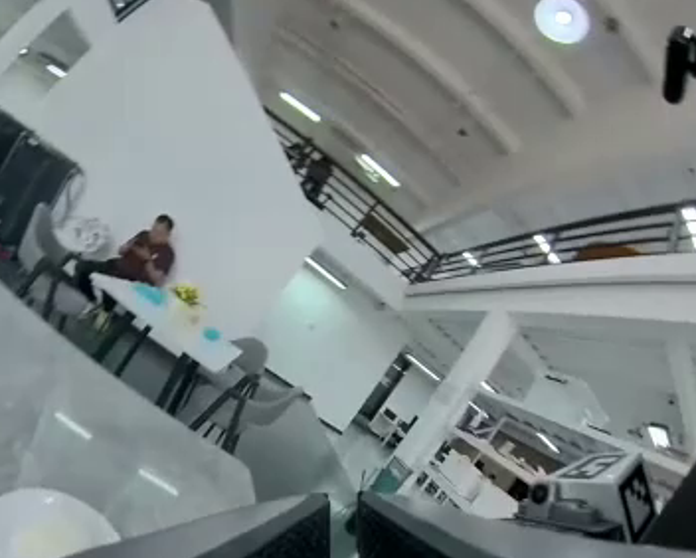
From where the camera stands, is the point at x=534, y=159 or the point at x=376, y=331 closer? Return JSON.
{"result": "point at x=534, y=159"}
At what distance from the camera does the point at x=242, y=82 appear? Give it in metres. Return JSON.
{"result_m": 3.17}
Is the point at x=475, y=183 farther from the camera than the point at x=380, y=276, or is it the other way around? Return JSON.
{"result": "point at x=475, y=183"}
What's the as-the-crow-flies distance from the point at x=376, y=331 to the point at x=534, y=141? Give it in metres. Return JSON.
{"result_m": 4.47}
